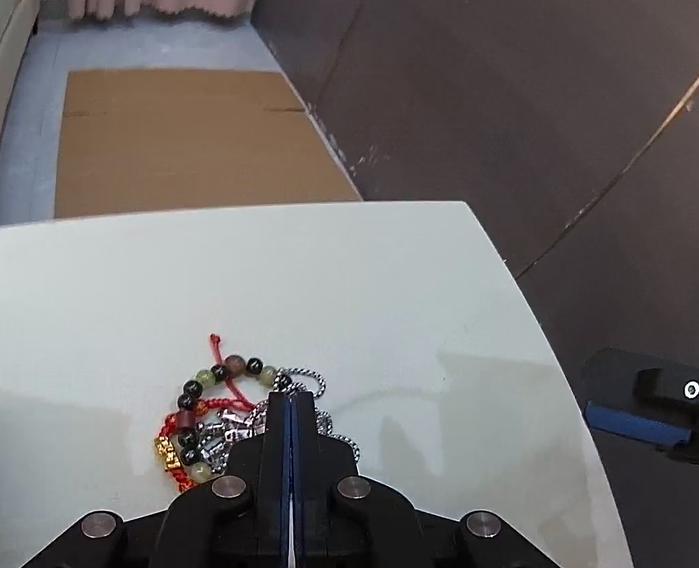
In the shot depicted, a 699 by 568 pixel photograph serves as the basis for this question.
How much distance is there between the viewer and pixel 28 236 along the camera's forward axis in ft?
0.535

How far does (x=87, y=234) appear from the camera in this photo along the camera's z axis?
179mm

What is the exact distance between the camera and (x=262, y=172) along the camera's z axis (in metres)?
0.917

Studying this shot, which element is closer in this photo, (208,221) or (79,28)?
(208,221)

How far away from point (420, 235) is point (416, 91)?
64.2cm

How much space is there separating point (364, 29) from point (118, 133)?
64.0cm

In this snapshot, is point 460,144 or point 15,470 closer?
point 15,470

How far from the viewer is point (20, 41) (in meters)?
0.649

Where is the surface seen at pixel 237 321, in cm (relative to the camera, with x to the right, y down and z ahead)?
(-5.2, 1.8, 19.0)

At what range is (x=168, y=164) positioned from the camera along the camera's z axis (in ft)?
2.694

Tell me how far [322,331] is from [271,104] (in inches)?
41.80

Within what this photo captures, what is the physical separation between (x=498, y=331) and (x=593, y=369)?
0.141m

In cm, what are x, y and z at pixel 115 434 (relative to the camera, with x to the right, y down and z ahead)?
(-9.0, 6.0, 13.7)

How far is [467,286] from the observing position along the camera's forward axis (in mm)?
269

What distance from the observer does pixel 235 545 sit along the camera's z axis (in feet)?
0.210

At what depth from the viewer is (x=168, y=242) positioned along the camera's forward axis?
0.197 m

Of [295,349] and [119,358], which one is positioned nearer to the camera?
[119,358]

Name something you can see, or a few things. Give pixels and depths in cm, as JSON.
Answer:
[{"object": "white table", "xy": [80, 313], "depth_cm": 15.7}]
